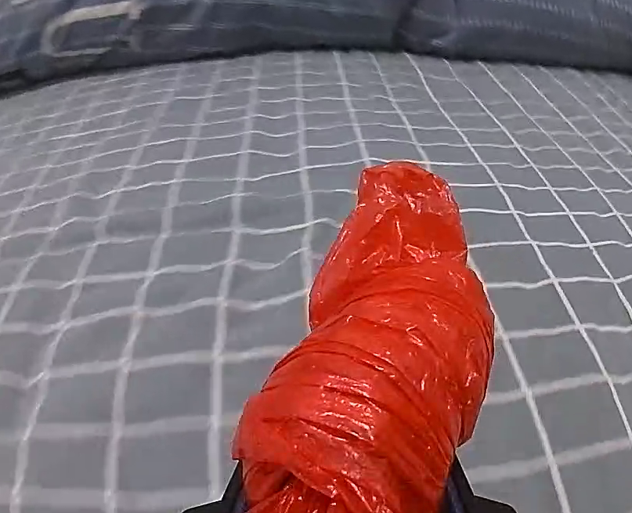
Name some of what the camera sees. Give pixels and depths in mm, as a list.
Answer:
- bundled red plastic bag [389, 341]: 97 mm
- grey checked bed [37, 309]: 268 mm

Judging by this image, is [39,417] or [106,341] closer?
[39,417]

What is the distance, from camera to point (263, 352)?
9.38 inches

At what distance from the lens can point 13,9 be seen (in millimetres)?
526

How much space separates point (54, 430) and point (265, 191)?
22.1cm

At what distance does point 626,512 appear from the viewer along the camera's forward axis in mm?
161

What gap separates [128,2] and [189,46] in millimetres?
109

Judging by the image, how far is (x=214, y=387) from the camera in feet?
0.732

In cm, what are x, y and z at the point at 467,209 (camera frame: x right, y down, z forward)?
(10.7, -3.6, 33.2)

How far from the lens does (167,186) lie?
369mm

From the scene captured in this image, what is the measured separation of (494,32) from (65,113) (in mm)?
559

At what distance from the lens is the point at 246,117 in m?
0.465

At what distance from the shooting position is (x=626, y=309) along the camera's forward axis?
25.7cm

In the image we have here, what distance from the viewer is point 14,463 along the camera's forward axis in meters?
0.187

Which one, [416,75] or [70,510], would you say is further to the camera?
[416,75]

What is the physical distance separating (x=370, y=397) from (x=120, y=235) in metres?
0.281

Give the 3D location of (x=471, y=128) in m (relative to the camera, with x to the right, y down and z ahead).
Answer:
(0.150, -0.132, 0.451)
